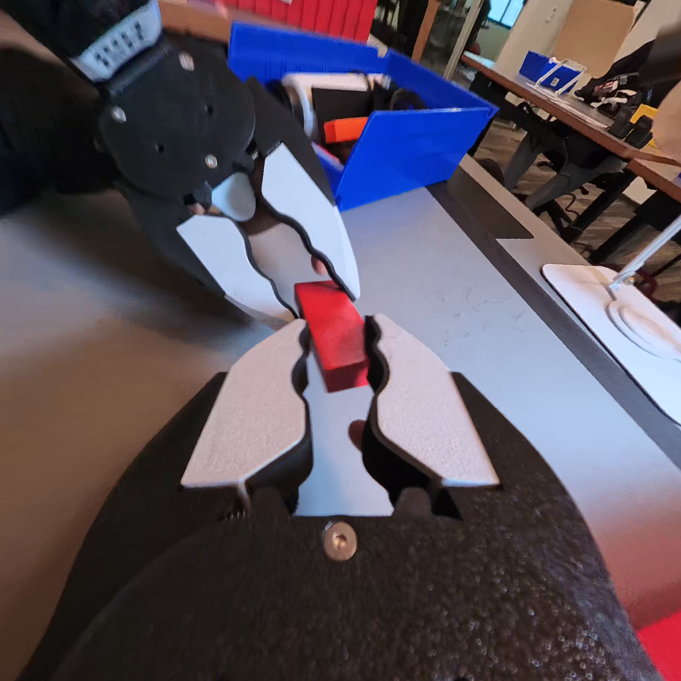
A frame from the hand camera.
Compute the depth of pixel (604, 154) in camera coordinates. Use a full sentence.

Pixel (604, 154) sits 130.7 centimeters from the camera.

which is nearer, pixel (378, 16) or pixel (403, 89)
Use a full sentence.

Of pixel (378, 16) and pixel (403, 89), the camera is closer to pixel (403, 89).

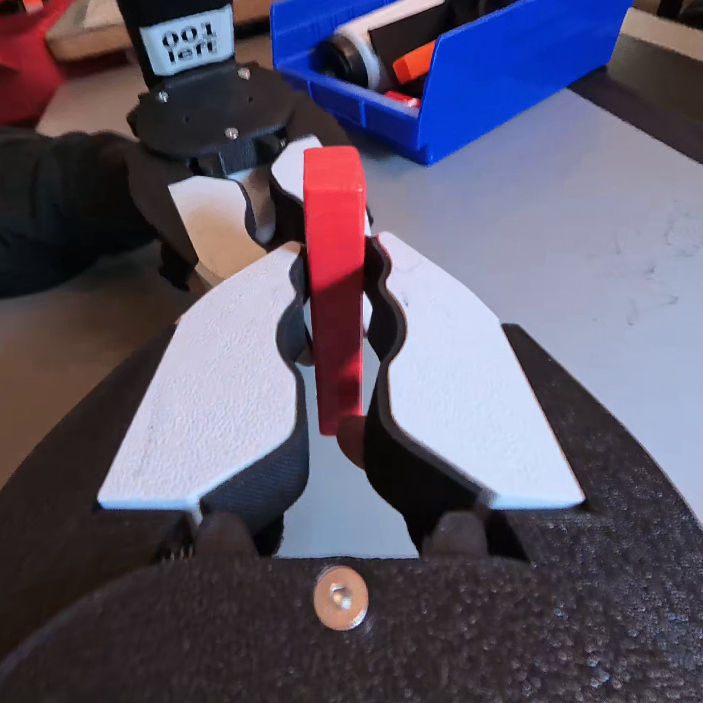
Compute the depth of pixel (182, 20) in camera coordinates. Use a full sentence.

Pixel (182, 20) sits 16.6 centimeters from the camera.

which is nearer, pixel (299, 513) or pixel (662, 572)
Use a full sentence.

Of pixel (299, 513) and pixel (662, 572), the camera is closer to pixel (662, 572).

